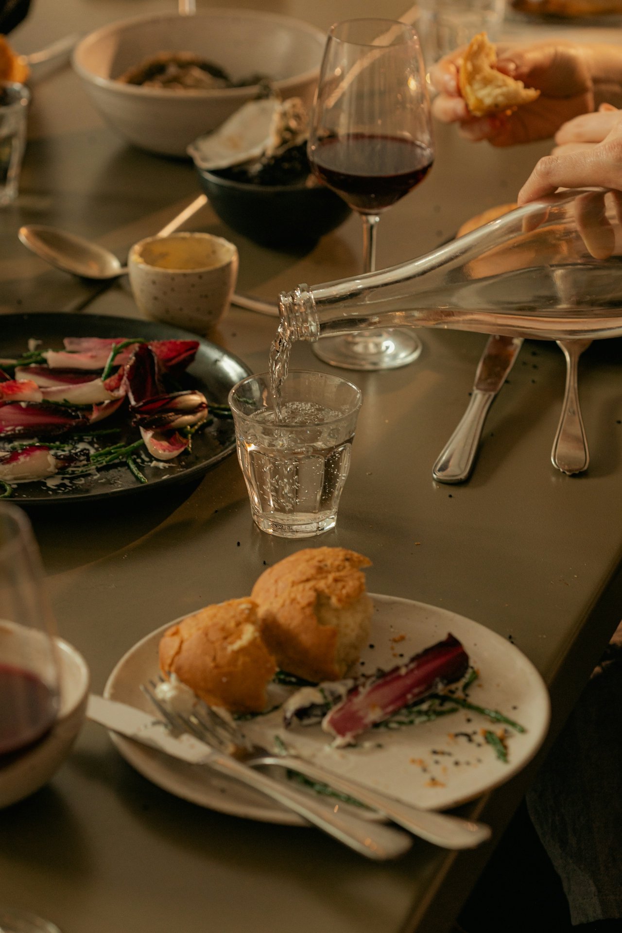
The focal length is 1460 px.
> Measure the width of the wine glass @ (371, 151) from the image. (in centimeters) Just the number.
8.2
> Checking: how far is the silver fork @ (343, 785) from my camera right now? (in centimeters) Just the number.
61.1
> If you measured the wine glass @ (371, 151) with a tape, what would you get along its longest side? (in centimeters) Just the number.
22.6
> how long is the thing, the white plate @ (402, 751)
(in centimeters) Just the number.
19.2
